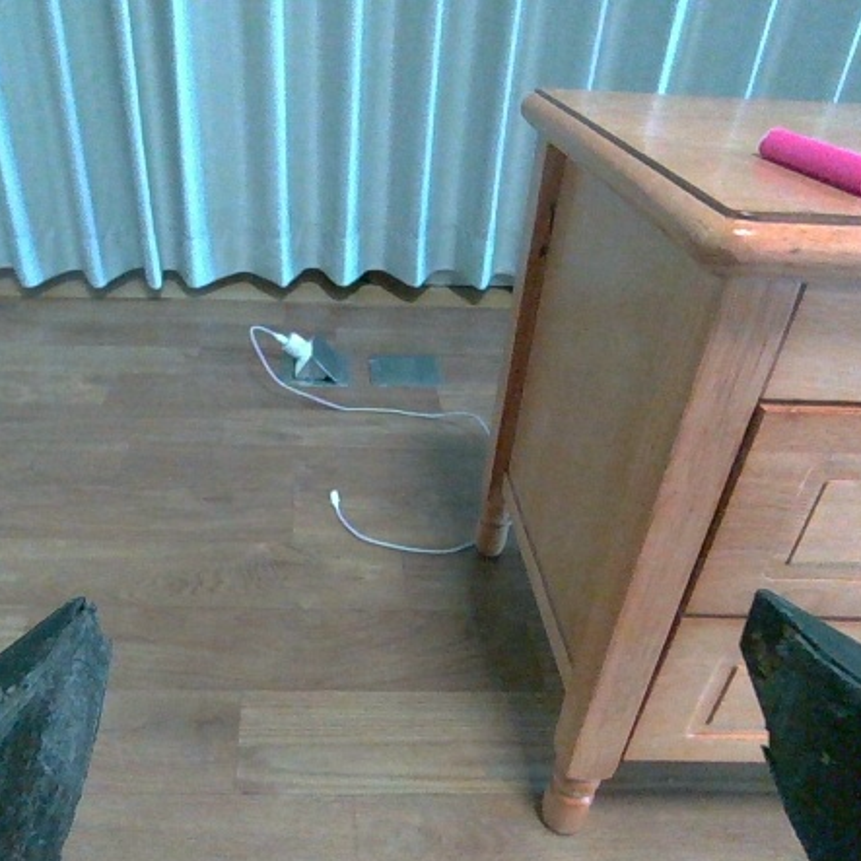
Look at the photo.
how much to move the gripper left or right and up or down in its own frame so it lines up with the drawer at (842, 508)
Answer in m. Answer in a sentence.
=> Aligning the claw with the drawer at (842, 508) in the gripper's frame takes 0.276 m right and 0.167 m down.
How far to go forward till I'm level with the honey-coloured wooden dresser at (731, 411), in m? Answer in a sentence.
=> In the gripper's forward direction, the gap from the tips to the honey-coloured wooden dresser at (731, 411) measures 0.281 m.
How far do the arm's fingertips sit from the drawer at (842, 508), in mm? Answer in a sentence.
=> The drawer at (842, 508) sits 433 mm from the gripper's fingertips.
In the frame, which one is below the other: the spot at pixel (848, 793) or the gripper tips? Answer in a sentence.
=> The spot at pixel (848, 793) appears below the gripper tips in the frame.
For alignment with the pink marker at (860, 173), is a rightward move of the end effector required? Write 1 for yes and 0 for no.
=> 1
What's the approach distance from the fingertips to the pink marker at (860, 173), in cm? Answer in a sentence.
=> Counting only the direction the gripper points, the pink marker at (860, 173) is ahead of the jaw tips by 31.8 cm.
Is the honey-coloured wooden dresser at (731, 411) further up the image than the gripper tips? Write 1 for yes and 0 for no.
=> 1.
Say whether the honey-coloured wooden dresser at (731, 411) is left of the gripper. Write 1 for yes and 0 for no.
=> 0
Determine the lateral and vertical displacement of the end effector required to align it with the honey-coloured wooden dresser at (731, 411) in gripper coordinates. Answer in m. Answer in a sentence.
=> The sideways and vertical offset from the gripper's axis to the honey-coloured wooden dresser at (731, 411) is 0.192 m right and 0.102 m down.
